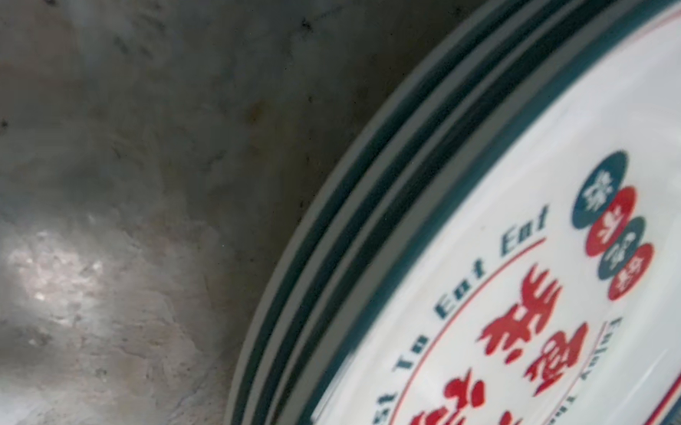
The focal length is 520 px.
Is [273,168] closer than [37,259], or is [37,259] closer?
[37,259]

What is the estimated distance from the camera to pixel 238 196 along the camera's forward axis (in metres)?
0.110

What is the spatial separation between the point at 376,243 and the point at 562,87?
1.30 inches

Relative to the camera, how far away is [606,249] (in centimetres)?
16.0

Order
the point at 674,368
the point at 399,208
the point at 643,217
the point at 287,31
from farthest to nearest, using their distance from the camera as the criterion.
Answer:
1. the point at 674,368
2. the point at 643,217
3. the point at 287,31
4. the point at 399,208

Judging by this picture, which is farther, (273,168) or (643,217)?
(643,217)

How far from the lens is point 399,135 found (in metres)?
0.090

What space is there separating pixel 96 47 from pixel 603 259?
14.3cm

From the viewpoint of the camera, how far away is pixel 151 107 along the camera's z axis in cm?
9.2

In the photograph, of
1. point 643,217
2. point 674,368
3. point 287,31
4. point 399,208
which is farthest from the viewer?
point 674,368

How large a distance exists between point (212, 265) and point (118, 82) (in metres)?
0.042

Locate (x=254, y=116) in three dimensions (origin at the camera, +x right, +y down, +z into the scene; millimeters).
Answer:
(-18, -17, 106)

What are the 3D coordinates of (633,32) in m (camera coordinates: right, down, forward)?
(0.042, -0.024, 0.092)

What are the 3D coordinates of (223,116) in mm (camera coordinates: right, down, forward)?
(-23, -17, 101)

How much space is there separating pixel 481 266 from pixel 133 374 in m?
0.082

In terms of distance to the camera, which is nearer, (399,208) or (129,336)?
(399,208)

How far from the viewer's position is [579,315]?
0.169 metres

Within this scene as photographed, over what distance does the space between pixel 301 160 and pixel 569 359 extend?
0.118 m

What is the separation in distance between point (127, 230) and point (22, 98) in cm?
2.9

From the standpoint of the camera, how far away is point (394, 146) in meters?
0.089

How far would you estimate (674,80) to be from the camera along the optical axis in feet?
0.408

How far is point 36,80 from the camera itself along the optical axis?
0.260 feet

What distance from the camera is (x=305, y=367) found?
8.2 cm
